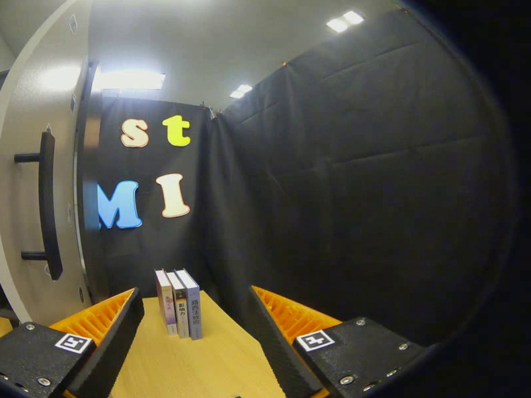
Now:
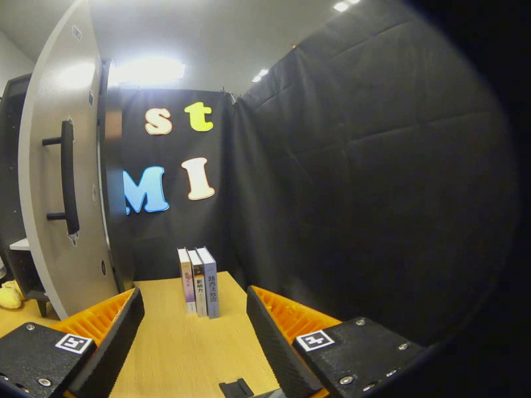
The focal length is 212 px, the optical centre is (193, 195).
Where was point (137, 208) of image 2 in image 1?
[108, 224]
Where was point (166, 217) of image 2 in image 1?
[138, 234]
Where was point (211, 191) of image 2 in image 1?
[186, 209]
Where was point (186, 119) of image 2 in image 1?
[164, 132]
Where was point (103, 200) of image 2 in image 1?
[78, 214]
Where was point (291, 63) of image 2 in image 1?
[279, 80]
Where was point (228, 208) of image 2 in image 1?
[203, 227]
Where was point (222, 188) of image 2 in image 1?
[197, 206]
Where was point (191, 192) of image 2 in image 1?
[165, 209]
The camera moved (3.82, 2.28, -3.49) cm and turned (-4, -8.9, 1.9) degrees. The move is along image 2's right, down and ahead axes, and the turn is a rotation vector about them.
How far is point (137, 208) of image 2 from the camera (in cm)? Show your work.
Same point in image 1: (108, 224)
Lens distortion: too large to triangulate
Depth ≈ 106.3 cm
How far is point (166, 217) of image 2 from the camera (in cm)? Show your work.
Same point in image 1: (138, 234)
Lens distortion: too large to triangulate
Depth ≈ 108.5 cm
